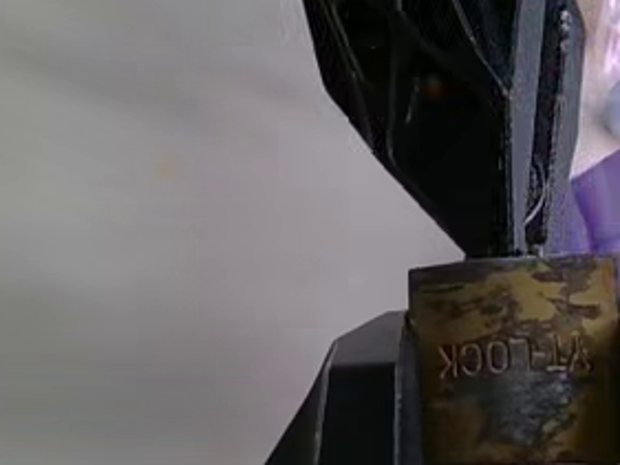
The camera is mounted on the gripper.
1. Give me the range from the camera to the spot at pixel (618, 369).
The spot at pixel (618, 369) appears at a camera distance of 9.0 centimeters.
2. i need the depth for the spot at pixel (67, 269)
From the lens, the spot at pixel (67, 269) is about 23.6 centimeters away.
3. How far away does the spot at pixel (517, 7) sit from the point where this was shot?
The spot at pixel (517, 7) lies at roughly 10.3 centimeters from the camera.
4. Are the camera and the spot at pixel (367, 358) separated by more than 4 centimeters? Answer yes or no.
yes
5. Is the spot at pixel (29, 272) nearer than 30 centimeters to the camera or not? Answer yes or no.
yes
